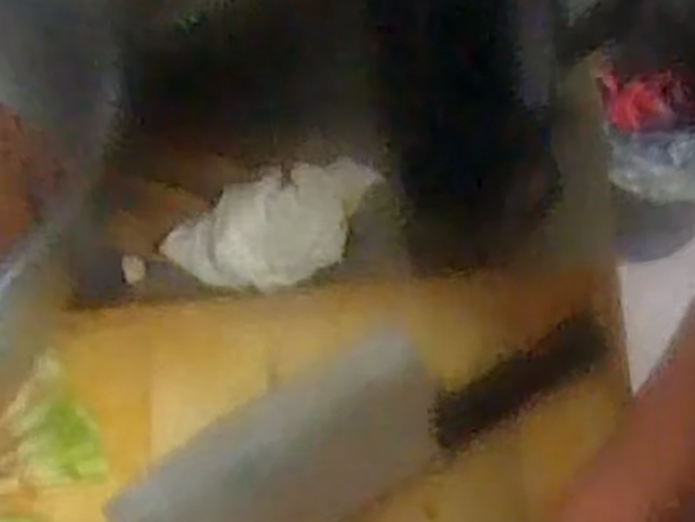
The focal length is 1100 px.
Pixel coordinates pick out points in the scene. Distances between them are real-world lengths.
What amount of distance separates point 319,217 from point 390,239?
0.174ft

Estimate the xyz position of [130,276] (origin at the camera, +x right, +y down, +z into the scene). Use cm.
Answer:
(-16.1, 1.1, 85.5)

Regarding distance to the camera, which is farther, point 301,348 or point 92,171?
point 92,171

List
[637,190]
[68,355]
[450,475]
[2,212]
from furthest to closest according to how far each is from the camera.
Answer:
1. [637,190]
2. [2,212]
3. [68,355]
4. [450,475]

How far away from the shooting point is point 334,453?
721 mm

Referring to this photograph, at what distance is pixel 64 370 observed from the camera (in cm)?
76.7

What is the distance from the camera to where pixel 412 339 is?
0.747 m

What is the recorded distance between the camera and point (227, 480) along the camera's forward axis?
2.342ft

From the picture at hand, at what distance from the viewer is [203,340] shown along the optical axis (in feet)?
2.518

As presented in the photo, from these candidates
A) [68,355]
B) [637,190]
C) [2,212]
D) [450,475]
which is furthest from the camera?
[637,190]

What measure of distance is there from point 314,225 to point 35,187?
215mm

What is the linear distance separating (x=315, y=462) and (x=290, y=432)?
0.026m

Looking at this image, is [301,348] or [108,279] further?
[108,279]

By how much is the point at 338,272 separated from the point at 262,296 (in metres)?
0.056

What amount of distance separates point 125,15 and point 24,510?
430mm

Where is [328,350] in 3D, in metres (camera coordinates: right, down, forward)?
(-0.012, 0.061, 0.761)

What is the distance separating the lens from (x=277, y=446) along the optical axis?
0.725 metres

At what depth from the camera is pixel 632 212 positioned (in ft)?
4.458

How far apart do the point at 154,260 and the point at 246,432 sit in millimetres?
194

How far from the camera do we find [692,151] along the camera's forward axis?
135.6 cm

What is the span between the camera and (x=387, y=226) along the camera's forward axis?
2.597 feet

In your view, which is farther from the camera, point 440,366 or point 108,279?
point 108,279

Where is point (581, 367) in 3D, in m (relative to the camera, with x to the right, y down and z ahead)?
(0.151, 0.069, 0.701)
